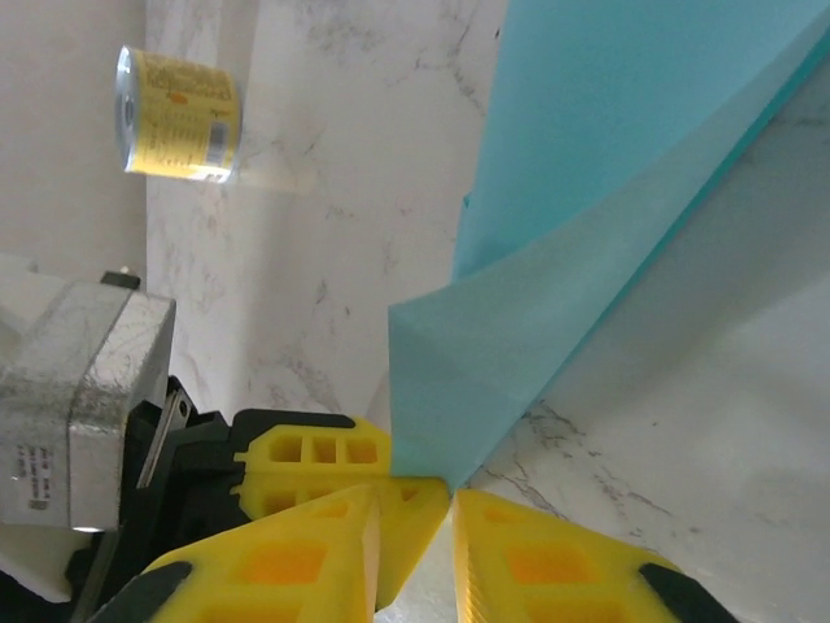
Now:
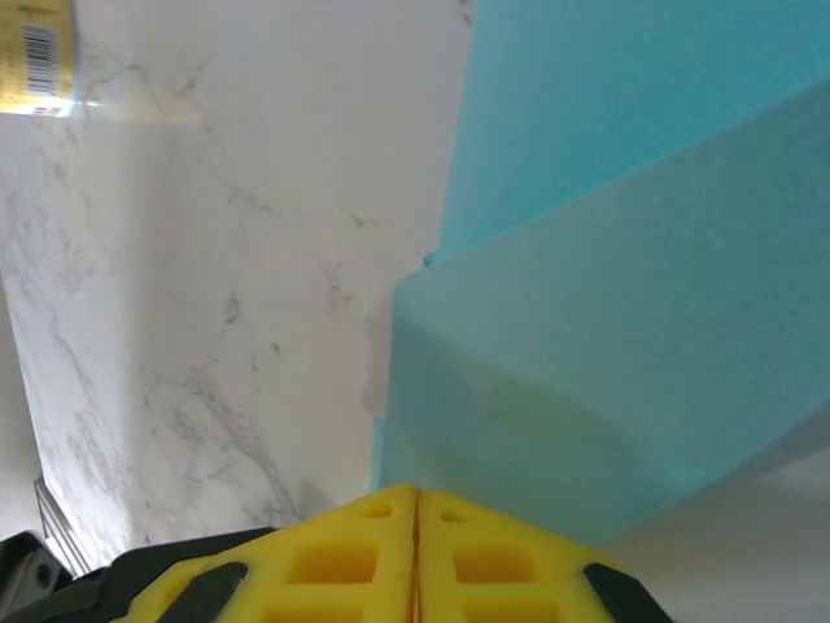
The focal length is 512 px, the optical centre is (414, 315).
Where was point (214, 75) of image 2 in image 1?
[326, 139]
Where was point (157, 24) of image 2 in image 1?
[295, 113]
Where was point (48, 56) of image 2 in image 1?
[221, 140]
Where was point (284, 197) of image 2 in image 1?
[361, 207]
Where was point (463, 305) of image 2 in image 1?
[456, 249]
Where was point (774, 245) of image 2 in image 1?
[589, 178]
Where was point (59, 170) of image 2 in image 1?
[210, 221]
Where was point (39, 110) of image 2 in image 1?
[209, 176]
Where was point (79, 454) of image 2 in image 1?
hidden
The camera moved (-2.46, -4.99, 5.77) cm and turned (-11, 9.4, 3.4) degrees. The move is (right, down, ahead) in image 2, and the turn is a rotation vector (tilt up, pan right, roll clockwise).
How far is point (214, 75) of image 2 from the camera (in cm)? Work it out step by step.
Same point in image 1: (326, 139)
Lens distortion: small
Without the rotation = (326, 139) rotated by (11, -9.4, -3.4) degrees = (208, 17)
Shift in y = 17 − 75 = -58 px
Pixels from centre = 17 − 315 = -298 px
Depth = (focal length × move down − pixels from centre × move ahead) ÷ shift = (512 × (-4.99) − (-298) × 5.77) ÷ (-58) = (-2554.88 − (-1719.46)) ÷ (-58) = -835.42 ÷ (-58) = 14.4 cm
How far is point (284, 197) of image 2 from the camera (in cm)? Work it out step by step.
Same point in image 1: (361, 207)
Lens distortion: small
Without the rotation = (361, 207) rotated by (11, -9.4, -3.4) degrees = (257, 99)
Shift in y = 99 − 197 = -98 px
Pixels from centre = 99 − 315 = -216 px
Depth = (focal length × move down − pixels from centre × move ahead) ÷ shift = (512 × (-4.99) − (-216) × 5.77) ÷ (-98) = (-2554.88 − (-1246.32)) ÷ (-98) = -1308.56 ÷ (-98) = 13.4 cm
